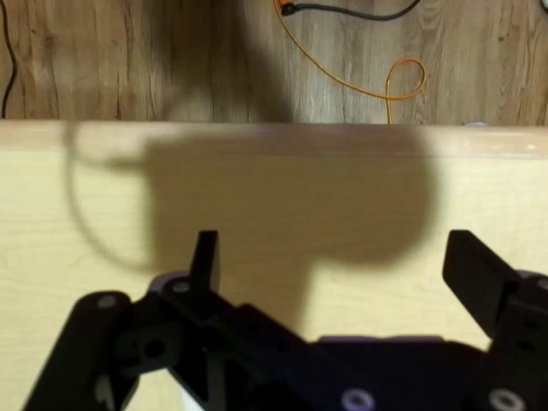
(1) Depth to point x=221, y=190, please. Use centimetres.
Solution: The camera's distance to point x=221, y=190 comes out to 36.2 cm.
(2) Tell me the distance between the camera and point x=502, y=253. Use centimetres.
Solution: In camera coordinates, point x=502, y=253 has a depth of 36.9 cm.
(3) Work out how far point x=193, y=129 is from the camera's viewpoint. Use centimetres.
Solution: Relative to the camera, point x=193, y=129 sits at a depth of 35.8 cm.
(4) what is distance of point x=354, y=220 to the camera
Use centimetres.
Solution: Measured from the camera, point x=354, y=220 is 36.5 cm away.
